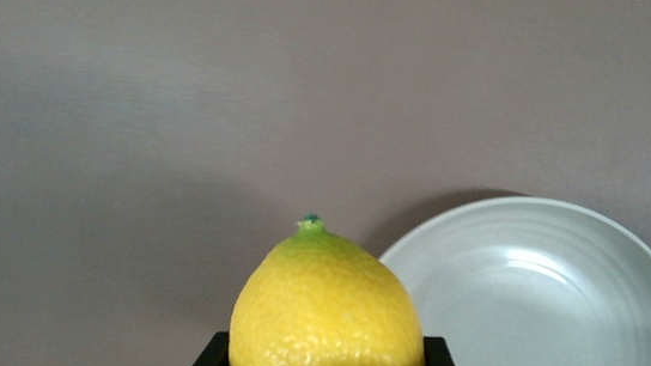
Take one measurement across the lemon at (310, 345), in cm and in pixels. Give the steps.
Real size ≈ 5.6 cm
Edge pixels: (229, 345), (423, 345)
Size in pixels = 423 − 229 = 194 px
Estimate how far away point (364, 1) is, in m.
0.258
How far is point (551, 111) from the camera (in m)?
0.260
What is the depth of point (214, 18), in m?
0.260
